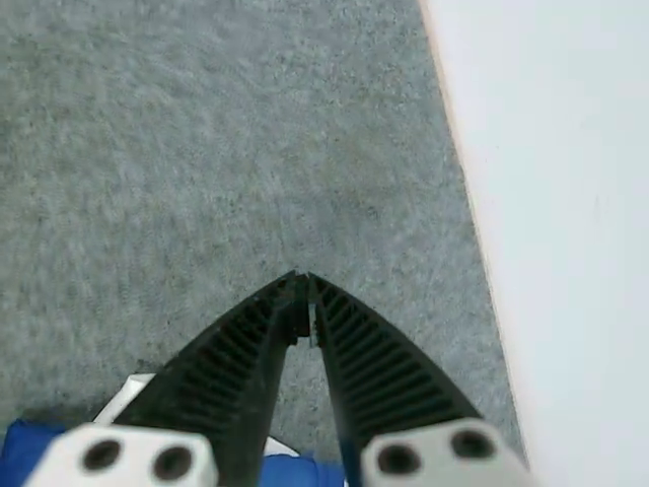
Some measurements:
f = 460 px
### In three-dimensional space, how far apart are pixel (364, 206) and pixel (465, 324)?
about 0.138 m

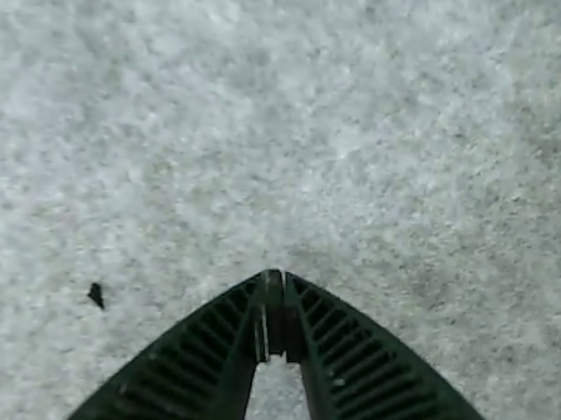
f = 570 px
### In three-dimensional space, how far apart are pixel (409, 381) and pixel (211, 336)?
about 0.037 m

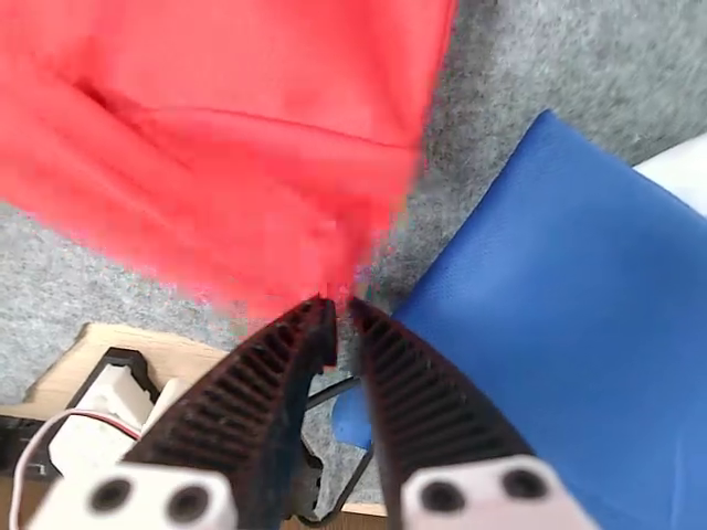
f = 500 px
### In three-dimensional space, how far apart are pixel (654, 342) and pixel (589, 375)?
about 0.025 m

